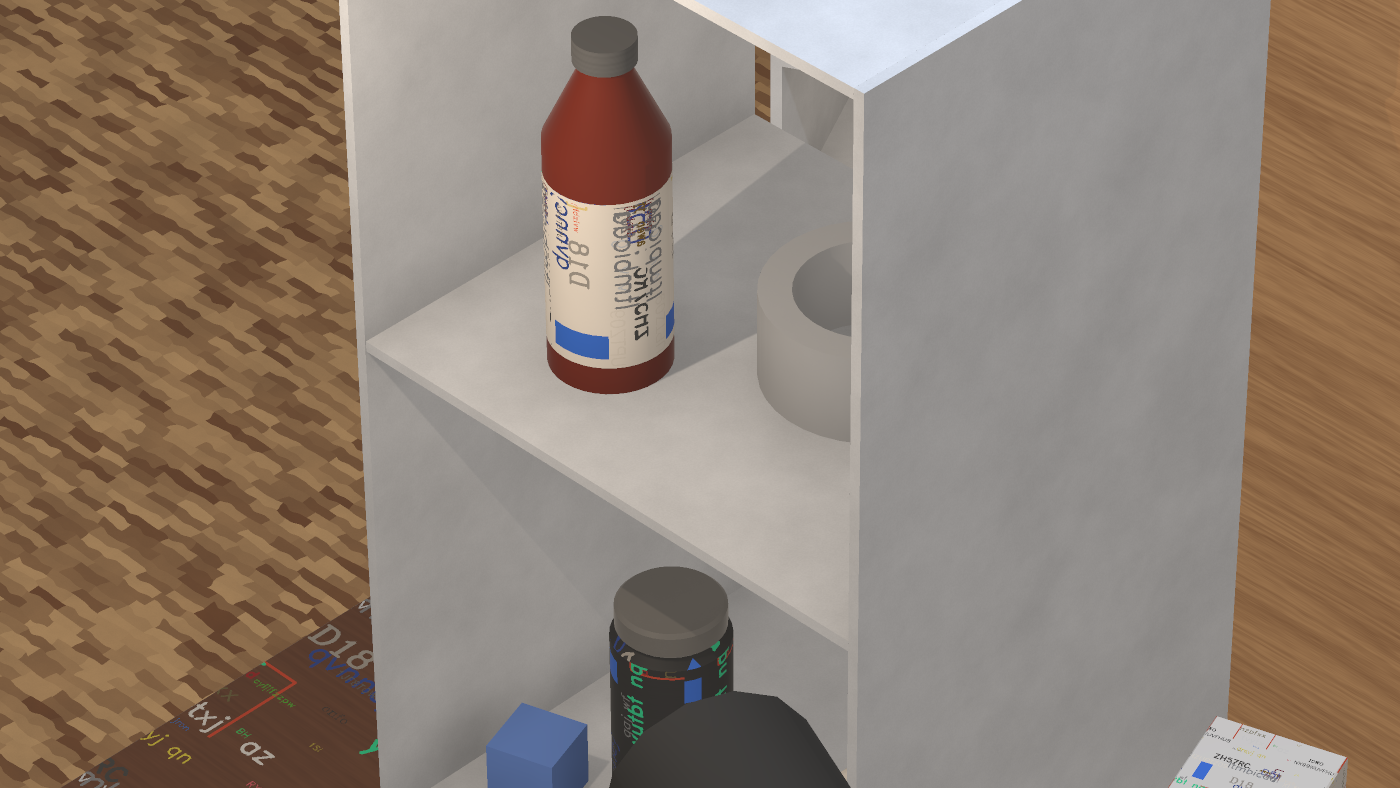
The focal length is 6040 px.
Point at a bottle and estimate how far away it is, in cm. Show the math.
Pixel: (607, 219)
Edges: (543, 206), (672, 203)
Apparent size = sqrt((672 - 543)^2 + (206 - 203)^2) = 129 px
Real size ≈ 5.8 cm
Distance = focal length * real size / apparent size = 6040 * 5.8 / 129 = 271.6 cm
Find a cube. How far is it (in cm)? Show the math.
Pixel: (538, 751)
Edges: (486, 745), (587, 745)
Apparent size = 587 - 486 = 101 px
Real size ≈ 5.1 cm
Distance = focal length * real size / apparent size = 6040 * 5.1 / 101 = 305.0 cm
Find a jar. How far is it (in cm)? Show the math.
Pixel: (666, 649)
Edges: (610, 670), (733, 668)
Apparent size = sqrt((733 - 610)^2 + (670 - 668)^2) = 123 px
Real size ≈ 6.0 cm
Distance = focal length * real size / apparent size = 6040 * 6.0 / 123 = 294.6 cm
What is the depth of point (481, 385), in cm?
278.8
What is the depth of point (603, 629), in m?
3.06
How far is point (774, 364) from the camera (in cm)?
275.6
